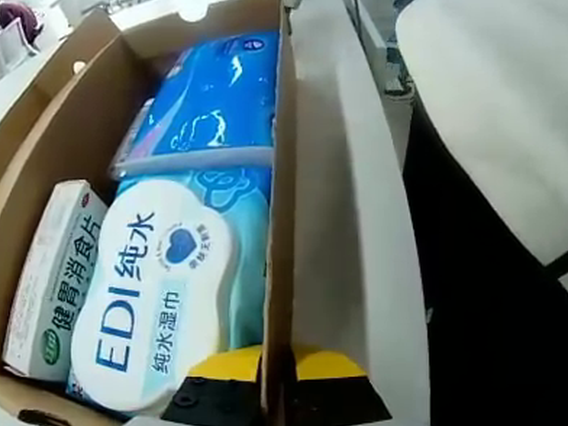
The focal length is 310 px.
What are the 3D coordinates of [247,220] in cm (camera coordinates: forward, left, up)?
(13.8, 1.7, -0.4)

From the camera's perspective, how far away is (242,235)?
0.134 m

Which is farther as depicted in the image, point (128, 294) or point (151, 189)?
point (151, 189)

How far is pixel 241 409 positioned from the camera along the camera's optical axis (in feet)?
0.221

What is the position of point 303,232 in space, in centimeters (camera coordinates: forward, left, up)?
(19.2, -1.2, -1.2)

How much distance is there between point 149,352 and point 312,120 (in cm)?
20.4

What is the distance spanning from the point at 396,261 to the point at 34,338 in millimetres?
205

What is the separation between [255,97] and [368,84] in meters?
0.136

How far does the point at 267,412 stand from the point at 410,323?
10.7 centimetres

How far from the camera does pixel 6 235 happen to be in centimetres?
11.8

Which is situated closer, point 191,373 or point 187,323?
point 191,373

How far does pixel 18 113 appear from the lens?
233 mm

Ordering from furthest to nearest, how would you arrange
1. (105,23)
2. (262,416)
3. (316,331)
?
(105,23) > (316,331) > (262,416)

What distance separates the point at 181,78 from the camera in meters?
0.197

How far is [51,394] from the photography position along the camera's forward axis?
0.322 ft

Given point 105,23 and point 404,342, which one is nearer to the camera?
point 404,342

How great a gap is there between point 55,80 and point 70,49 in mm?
51

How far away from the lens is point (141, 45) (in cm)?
22.9

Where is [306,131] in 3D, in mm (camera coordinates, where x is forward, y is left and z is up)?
(237, -18, 65)

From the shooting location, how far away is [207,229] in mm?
129

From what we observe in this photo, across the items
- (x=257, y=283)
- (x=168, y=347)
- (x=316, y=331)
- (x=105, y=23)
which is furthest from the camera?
(x=105, y=23)

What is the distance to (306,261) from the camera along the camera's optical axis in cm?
18.1
